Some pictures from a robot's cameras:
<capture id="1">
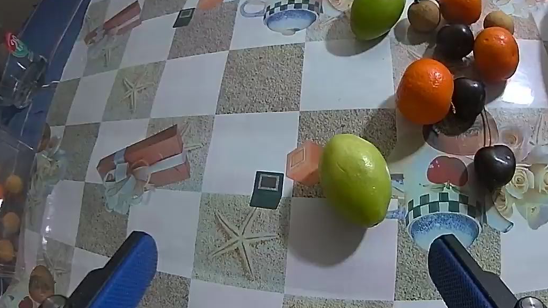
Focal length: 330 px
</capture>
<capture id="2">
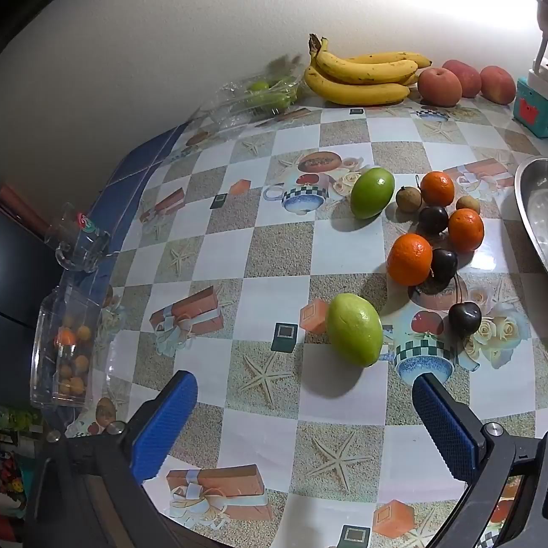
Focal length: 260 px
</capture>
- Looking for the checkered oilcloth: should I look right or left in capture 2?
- right
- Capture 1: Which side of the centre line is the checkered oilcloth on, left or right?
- right
